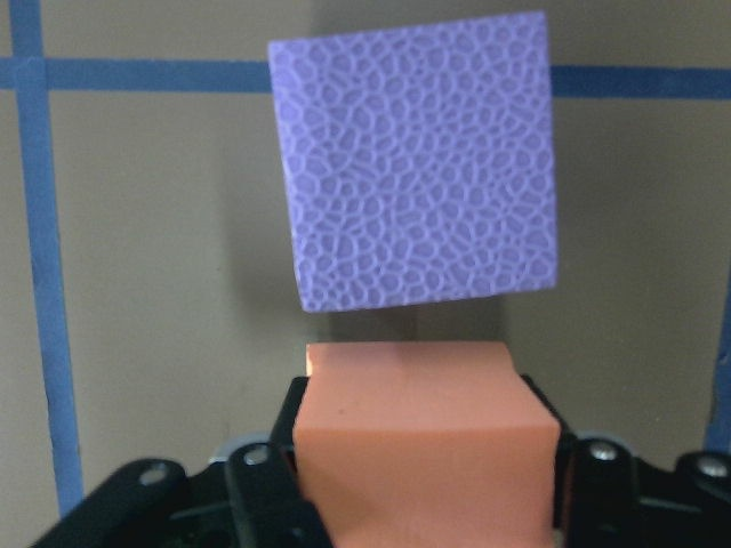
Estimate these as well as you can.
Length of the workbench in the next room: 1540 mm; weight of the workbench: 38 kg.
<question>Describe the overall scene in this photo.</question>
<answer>A black gripper at the bottom holds an orange block above a tan surface. A purple square item lies just beyond it, and strips of blue tape mark out lines on the surface.</answer>
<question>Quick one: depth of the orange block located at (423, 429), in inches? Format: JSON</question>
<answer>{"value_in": 4.4}</answer>
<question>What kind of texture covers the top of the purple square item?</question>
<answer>It has a raised, net-like pattern of irregular rounded cells.</answer>
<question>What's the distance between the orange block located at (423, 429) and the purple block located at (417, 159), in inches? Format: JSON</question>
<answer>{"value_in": 2.3}</answer>
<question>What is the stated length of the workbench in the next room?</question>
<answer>1540 mm</answer>
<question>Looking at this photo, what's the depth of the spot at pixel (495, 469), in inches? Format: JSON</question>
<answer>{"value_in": 4.6}</answer>
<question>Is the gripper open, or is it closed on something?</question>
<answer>It is closed around an object, with its jaws held apart by what it is gripping.</answer>
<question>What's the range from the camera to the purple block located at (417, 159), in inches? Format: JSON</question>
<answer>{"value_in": 4.5}</answer>
